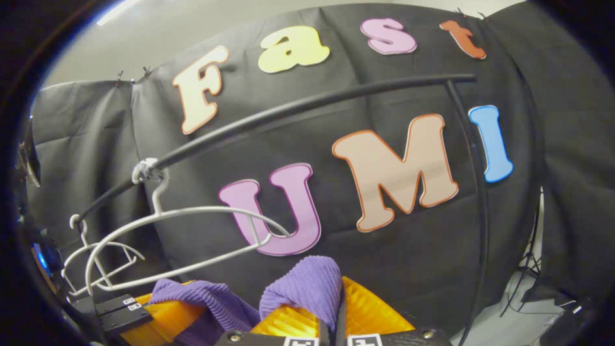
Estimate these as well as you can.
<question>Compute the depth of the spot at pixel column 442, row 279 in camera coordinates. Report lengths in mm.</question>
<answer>530mm.</answer>
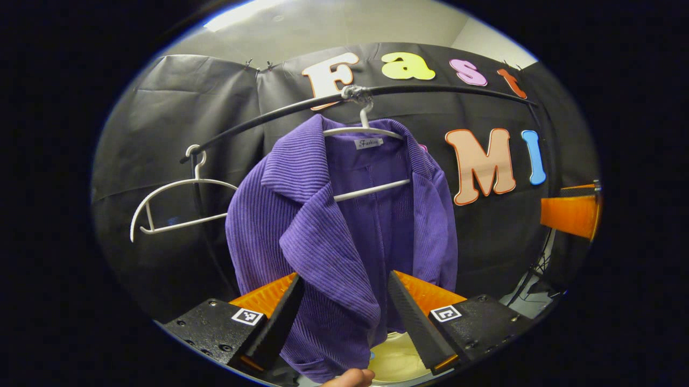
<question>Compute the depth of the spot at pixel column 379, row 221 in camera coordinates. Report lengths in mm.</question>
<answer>236mm.</answer>
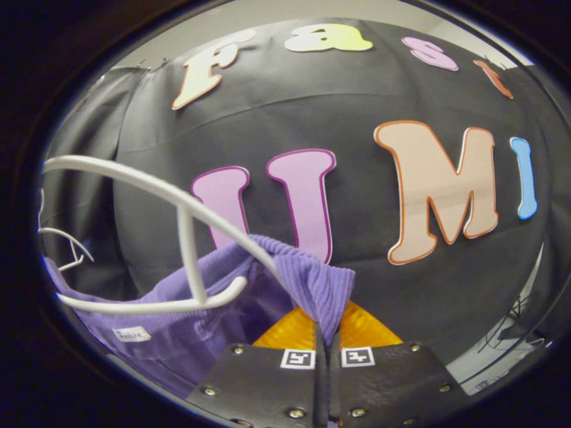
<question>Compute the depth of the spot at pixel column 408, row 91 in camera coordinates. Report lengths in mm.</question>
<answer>274mm.</answer>
